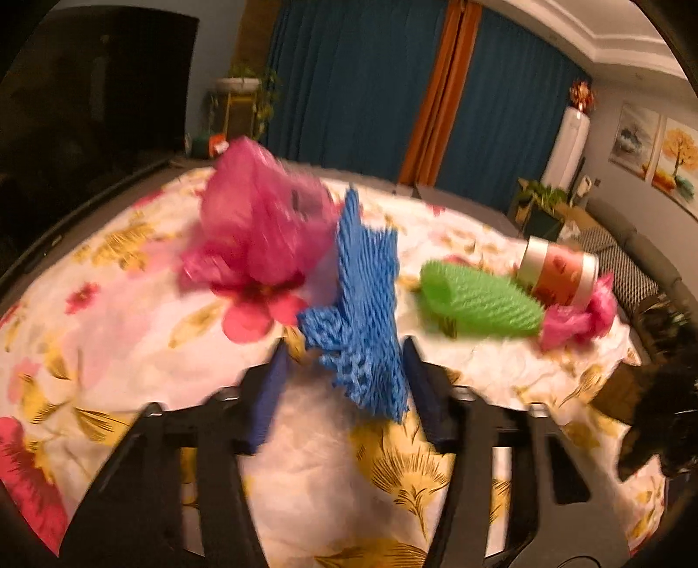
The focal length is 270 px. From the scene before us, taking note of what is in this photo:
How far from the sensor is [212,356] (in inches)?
4.73

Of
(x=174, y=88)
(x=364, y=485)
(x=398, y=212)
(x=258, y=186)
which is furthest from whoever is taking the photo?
(x=174, y=88)

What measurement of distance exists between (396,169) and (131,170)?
98.04 inches

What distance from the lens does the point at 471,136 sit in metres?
2.32

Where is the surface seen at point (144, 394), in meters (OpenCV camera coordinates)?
(-0.095, 0.055, 0.089)

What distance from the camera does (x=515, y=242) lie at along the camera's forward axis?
324 millimetres

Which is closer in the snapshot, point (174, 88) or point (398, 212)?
point (398, 212)

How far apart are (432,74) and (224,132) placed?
2.08 metres

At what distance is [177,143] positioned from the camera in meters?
1.11

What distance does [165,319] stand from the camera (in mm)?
124

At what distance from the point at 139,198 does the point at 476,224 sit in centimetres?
119.6

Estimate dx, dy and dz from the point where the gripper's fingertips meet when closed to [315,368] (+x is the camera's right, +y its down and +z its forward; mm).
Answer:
(-16, 13, 3)

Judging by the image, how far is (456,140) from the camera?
2387 mm

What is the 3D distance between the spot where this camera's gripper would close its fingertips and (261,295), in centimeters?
6.9

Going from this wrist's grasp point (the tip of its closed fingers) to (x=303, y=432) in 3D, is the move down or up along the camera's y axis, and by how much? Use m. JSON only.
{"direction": "down", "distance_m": 0.036}

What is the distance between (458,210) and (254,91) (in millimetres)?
1487

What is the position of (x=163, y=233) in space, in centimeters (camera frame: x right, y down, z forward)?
(-15.4, -3.8, 18.3)

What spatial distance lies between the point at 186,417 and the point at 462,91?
3056mm

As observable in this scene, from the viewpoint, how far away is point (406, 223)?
0.925 feet

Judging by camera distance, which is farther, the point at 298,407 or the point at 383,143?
the point at 383,143

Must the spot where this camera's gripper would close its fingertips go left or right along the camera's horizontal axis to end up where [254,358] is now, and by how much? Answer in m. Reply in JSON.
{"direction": "left", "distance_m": 0.048}

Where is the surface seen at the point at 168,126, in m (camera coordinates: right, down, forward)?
(-0.922, -0.783, 0.975)

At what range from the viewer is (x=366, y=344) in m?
0.12

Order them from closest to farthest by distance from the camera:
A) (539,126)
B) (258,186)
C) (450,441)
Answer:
1. (450,441)
2. (258,186)
3. (539,126)

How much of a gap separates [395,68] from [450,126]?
836 mm

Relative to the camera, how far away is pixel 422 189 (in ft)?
4.95

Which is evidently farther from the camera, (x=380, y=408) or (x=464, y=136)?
(x=464, y=136)
